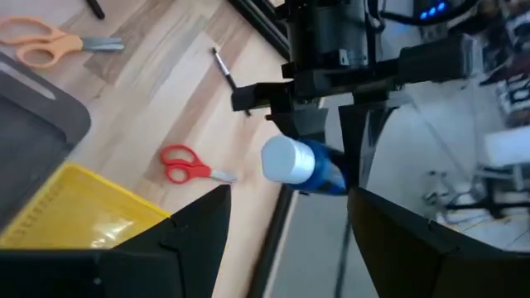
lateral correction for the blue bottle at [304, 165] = right
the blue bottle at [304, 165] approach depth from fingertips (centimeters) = 4.4
